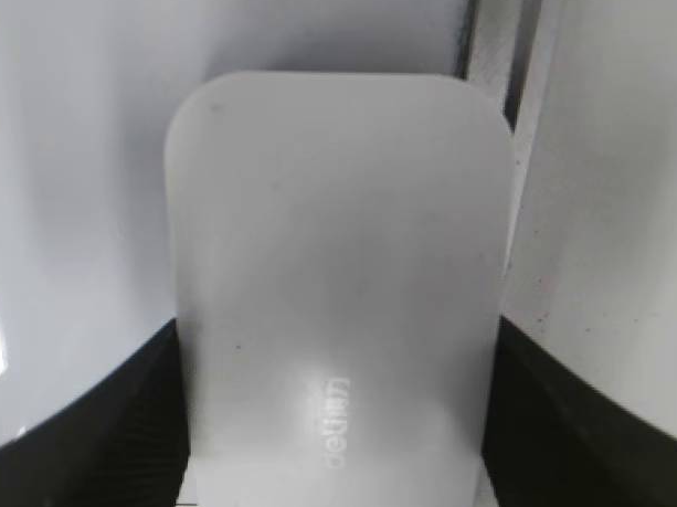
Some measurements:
Can you tell me whether point (x=546, y=263) or the eraser at (x=338, y=292) is closer to the camera? Return JSON.
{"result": "eraser at (x=338, y=292)"}

Need depth of point (x=457, y=260) from the camera. (Unit: centimeters) Return JSON.
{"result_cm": 9.7}

If I'm looking through this camera, how far away is point (x=646, y=228)? (Unit: centimeters) Return JSON.
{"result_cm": 14.1}

